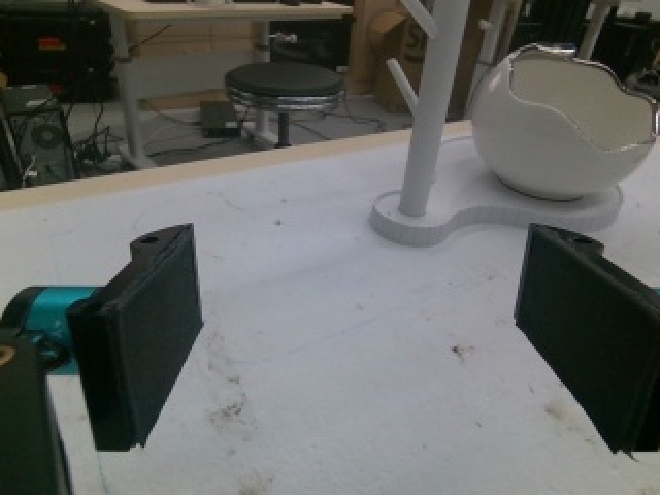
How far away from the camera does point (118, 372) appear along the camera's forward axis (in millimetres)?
68

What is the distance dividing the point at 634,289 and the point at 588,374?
18mm

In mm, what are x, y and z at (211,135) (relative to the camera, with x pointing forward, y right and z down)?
(1994, -535, -506)

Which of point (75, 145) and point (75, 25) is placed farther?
point (75, 25)

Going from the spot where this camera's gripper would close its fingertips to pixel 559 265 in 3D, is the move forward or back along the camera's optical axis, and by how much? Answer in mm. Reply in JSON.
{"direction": "back", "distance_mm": 23}

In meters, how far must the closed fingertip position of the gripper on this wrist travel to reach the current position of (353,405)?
0.106

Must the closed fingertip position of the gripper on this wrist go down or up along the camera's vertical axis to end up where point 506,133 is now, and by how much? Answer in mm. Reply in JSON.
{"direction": "up", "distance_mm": 92}

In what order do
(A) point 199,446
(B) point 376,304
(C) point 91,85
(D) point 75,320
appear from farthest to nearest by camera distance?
1. (C) point 91,85
2. (B) point 376,304
3. (A) point 199,446
4. (D) point 75,320

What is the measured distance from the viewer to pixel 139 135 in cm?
162.7

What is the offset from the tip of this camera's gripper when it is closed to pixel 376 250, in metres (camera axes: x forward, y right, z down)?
(0.191, 0.023, -0.004)

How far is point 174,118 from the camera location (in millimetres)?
2160

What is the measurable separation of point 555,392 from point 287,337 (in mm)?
132

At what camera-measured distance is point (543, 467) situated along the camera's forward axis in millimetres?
182

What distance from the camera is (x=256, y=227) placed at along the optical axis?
0.314 m

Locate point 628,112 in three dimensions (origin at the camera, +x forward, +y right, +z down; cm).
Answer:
(36.2, 23.9, -10.9)

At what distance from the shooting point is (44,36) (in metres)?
2.058

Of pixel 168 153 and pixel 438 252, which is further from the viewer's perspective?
pixel 168 153

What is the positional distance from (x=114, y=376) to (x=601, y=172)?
35.0 centimetres

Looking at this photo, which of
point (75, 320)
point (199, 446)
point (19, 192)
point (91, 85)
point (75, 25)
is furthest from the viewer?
point (91, 85)

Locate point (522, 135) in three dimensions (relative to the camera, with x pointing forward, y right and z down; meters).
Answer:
(0.326, 0.139, -0.081)

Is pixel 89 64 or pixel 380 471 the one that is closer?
pixel 380 471

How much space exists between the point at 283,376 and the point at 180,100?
7.415 feet

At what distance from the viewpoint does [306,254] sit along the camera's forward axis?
292 millimetres

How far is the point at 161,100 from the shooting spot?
2.178 meters

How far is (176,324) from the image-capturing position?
0.291ft

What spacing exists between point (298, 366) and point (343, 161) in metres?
0.259

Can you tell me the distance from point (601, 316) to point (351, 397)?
0.141 metres
